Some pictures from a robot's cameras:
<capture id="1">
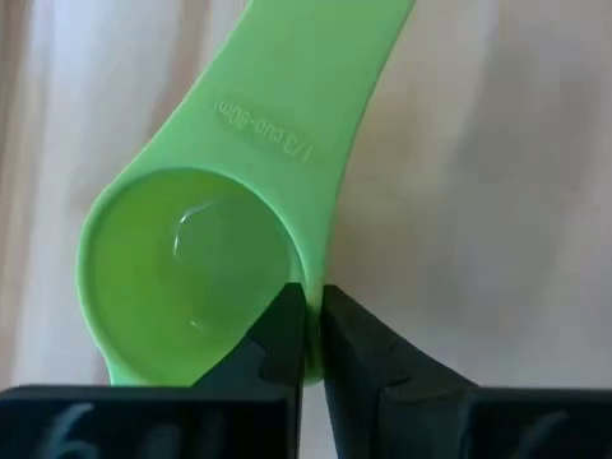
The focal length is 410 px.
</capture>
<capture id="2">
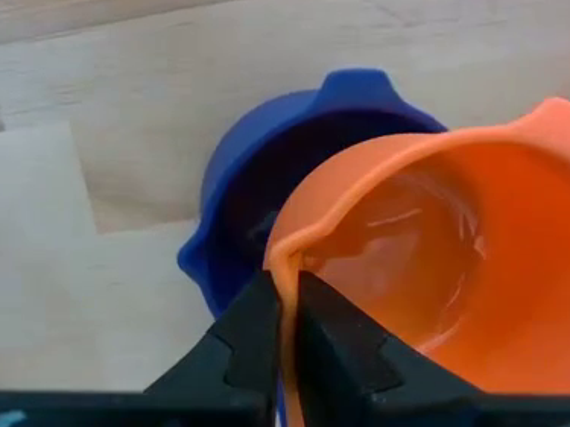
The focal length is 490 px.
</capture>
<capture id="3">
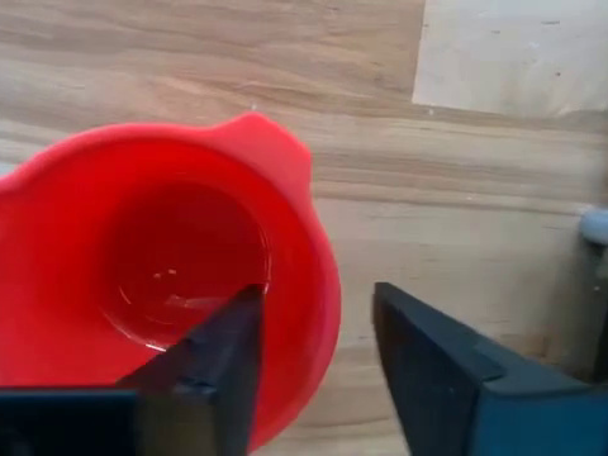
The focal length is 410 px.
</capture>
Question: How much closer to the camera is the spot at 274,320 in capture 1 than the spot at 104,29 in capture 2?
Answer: 8 centimeters

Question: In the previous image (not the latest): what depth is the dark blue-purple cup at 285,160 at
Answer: 18 centimeters

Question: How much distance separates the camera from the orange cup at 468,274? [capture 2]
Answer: 14 centimeters

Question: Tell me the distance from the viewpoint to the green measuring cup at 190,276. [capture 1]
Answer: 13 centimeters

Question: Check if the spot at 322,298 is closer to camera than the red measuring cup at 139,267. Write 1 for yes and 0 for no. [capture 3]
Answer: 1

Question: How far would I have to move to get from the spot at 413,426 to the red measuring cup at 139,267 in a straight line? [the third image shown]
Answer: 9 centimeters

